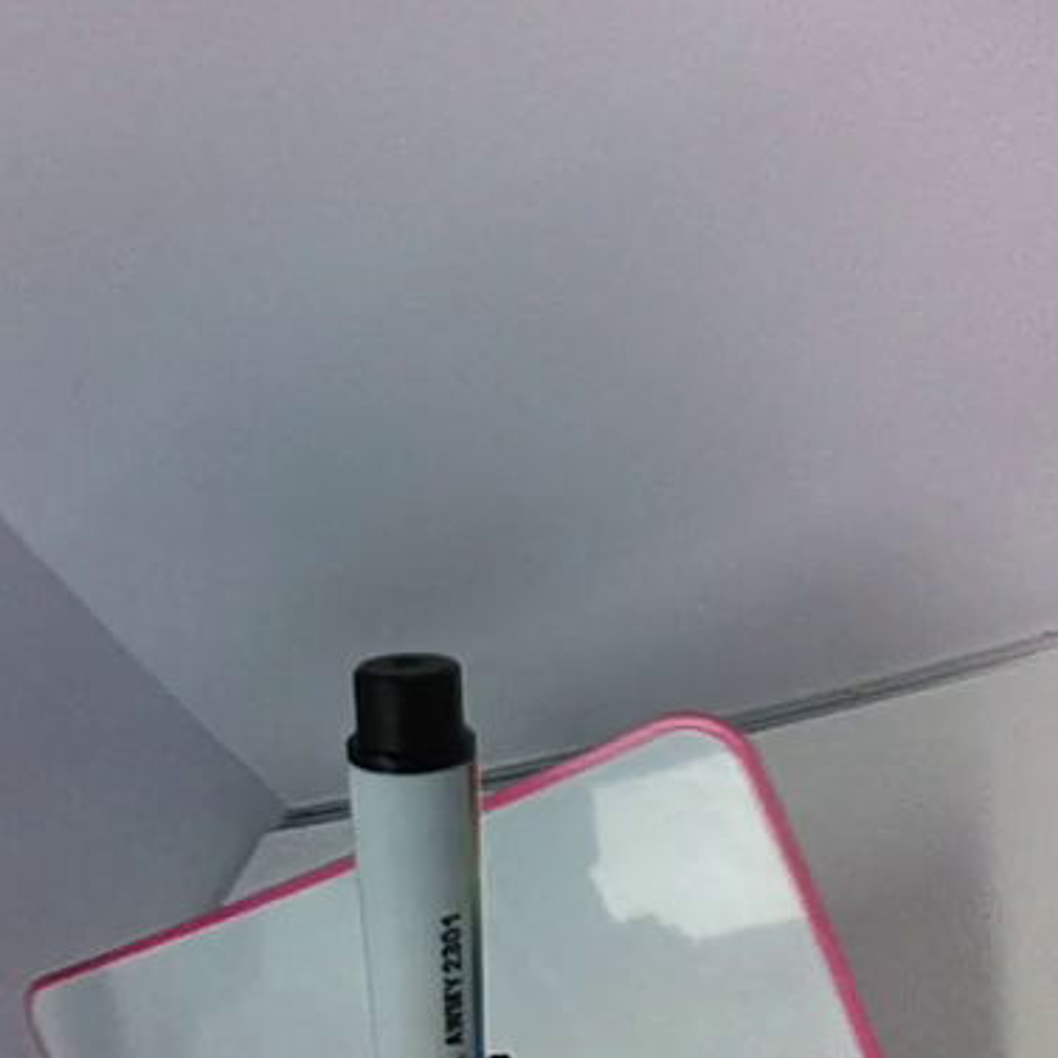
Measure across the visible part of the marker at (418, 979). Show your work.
Physical size ≈ 1.0 cm
Edge pixels: (367, 983), (482, 976)
Size in the image = √((482 − 367)² + (983 − 976)²) = 115 px
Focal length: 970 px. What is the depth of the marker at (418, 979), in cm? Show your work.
Depth = focal length × physical size / size in the image = 970 × 1.0 / 115 = 8.4 cm
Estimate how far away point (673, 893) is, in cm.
30.6
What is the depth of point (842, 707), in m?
0.635
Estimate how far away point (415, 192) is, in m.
0.539
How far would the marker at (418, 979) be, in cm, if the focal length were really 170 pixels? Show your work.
Depth = focal length × physical size / size in the image = 170 × 1.0 / 115 = 1.5 cm
